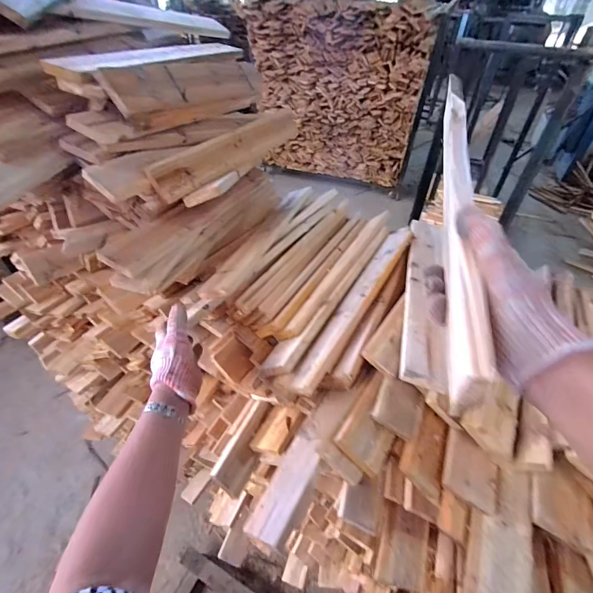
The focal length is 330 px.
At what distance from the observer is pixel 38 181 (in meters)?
0.554

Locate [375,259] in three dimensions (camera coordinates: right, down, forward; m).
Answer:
(0.180, -0.085, 0.744)

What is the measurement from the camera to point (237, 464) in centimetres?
61.0

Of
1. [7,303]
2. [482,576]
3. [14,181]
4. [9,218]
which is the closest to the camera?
[482,576]

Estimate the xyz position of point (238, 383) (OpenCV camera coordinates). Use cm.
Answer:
(-11.7, 17.7, 65.9)

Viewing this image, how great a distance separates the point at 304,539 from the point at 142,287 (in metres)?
0.843

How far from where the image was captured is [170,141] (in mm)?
649

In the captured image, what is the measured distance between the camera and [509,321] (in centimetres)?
25.7

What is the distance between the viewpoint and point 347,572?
2.969ft

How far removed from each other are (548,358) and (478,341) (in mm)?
54

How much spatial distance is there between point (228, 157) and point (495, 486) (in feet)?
2.577

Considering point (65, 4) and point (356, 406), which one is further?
point (65, 4)

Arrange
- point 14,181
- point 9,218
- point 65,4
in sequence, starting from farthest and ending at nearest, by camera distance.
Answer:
1. point 9,218
2. point 65,4
3. point 14,181

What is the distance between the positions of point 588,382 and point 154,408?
0.437 meters

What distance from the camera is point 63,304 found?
1.008 metres

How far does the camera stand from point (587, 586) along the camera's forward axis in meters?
0.506

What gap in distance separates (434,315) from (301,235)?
0.503 m

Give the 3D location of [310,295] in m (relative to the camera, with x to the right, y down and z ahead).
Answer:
(0.029, -0.001, 0.661)

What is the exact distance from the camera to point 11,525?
4.869 ft

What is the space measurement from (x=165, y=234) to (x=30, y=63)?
345 mm

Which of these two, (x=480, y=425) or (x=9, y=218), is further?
(x=9, y=218)

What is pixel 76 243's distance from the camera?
0.743m

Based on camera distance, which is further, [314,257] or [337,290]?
[314,257]
